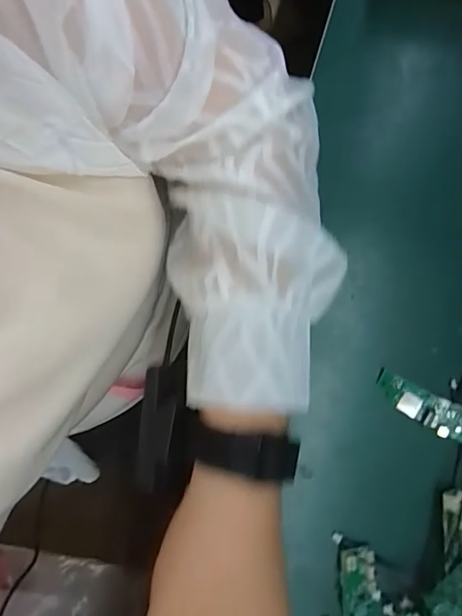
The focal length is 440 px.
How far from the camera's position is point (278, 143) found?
23.8cm

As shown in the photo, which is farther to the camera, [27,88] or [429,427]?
[429,427]

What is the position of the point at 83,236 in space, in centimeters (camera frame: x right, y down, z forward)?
(-7.2, -3.8, 21.5)

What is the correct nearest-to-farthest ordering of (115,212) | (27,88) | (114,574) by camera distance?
(27,88)
(115,212)
(114,574)

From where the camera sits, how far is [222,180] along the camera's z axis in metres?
0.241

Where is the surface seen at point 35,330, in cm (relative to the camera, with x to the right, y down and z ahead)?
(-9.6, 0.7, 22.6)

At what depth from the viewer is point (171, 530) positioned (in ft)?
0.819

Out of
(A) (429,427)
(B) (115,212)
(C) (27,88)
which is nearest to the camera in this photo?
(C) (27,88)

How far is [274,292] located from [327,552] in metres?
0.212

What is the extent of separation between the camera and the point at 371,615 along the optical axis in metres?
0.343

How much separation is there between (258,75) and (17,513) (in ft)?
1.909

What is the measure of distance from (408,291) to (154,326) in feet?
0.755

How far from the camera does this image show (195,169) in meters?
0.248

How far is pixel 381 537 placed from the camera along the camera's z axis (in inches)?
13.75

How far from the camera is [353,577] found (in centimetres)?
33.7

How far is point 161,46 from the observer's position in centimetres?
18.5

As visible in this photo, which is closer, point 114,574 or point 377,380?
point 377,380

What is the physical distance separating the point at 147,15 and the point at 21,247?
0.115 metres

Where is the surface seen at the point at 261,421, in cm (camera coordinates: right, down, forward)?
(1.6, 5.3, 24.0)

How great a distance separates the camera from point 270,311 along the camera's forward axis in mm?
244

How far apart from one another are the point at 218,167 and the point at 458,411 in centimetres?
24.9
